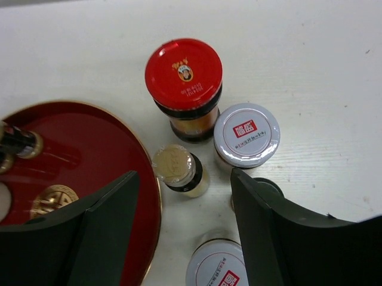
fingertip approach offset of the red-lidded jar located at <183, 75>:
89 millimeters.
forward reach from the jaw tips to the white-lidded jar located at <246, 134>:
67 millimeters.
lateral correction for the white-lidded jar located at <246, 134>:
Right.
